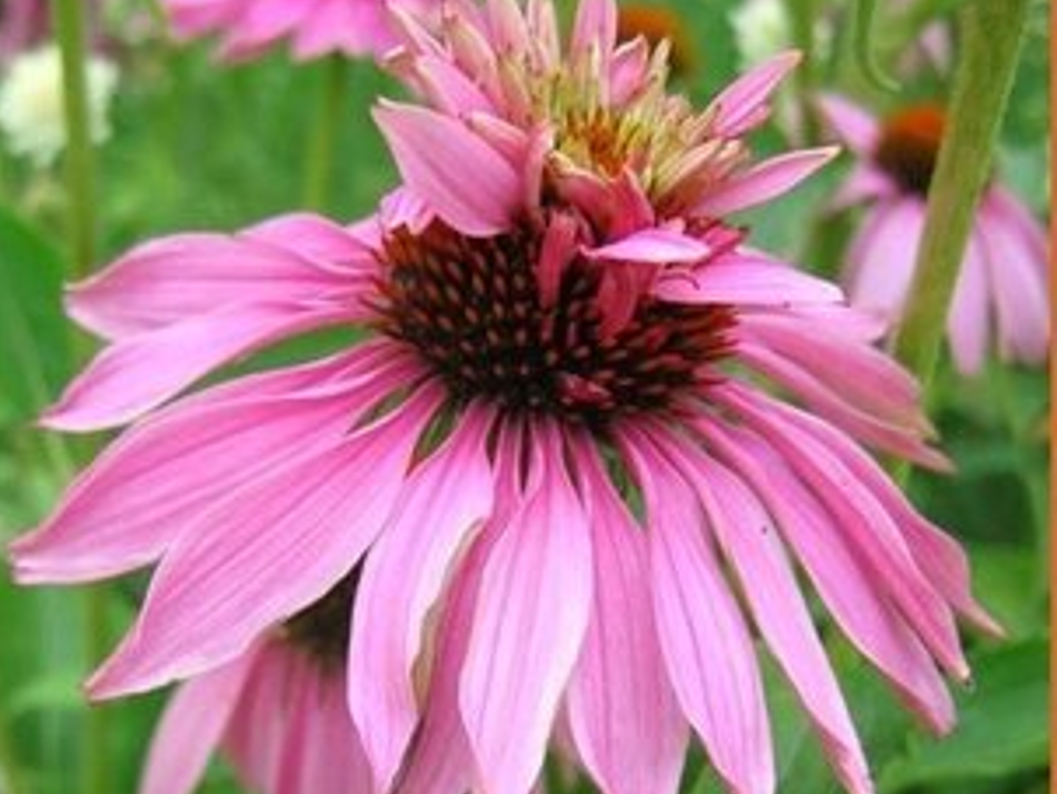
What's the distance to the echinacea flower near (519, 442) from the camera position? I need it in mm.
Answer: The echinacea flower near (519, 442) sits about 384 mm away.
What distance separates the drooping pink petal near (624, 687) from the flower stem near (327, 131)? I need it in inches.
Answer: About 8.7 in apart.
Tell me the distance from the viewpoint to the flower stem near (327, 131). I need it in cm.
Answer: About 55.8 cm.
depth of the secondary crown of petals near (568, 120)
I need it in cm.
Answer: I'd estimate 38.3 cm.
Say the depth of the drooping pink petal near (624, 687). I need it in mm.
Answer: About 358 mm.
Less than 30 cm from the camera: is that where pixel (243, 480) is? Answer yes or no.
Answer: No.
